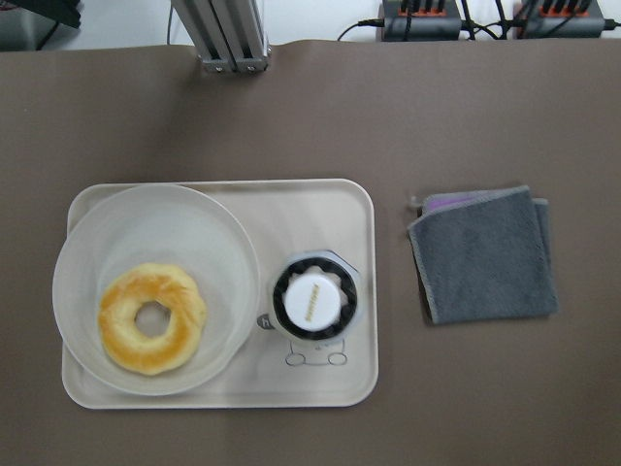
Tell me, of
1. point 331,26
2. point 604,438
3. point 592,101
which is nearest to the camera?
point 604,438

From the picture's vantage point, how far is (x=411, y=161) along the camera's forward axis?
462 mm

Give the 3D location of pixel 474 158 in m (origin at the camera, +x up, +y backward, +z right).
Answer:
(0.075, -0.460, 0.167)

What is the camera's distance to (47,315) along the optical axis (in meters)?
0.457

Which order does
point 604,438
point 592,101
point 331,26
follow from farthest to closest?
point 331,26 > point 592,101 > point 604,438

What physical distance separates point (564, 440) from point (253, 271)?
342 millimetres

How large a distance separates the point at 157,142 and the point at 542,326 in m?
0.433

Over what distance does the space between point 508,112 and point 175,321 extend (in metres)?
0.395

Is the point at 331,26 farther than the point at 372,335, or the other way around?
the point at 331,26

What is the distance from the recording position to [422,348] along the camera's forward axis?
0.443 m

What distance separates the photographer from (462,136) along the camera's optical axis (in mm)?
463

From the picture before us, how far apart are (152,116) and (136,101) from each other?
0.080 ft

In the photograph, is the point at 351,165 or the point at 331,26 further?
the point at 331,26

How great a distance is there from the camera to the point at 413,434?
0.435m

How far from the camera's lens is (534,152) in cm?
45.9

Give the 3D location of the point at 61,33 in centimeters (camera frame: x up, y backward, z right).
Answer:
(26.5, -59.8, -33.5)

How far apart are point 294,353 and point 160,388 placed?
0.442 feet

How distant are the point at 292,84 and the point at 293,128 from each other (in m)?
0.047

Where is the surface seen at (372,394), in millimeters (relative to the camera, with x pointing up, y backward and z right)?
(-160, -440, 59)

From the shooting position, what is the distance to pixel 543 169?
457mm

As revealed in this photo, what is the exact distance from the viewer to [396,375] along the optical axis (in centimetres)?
44.1

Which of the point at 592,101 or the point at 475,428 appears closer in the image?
the point at 475,428

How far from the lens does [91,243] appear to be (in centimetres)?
44.9
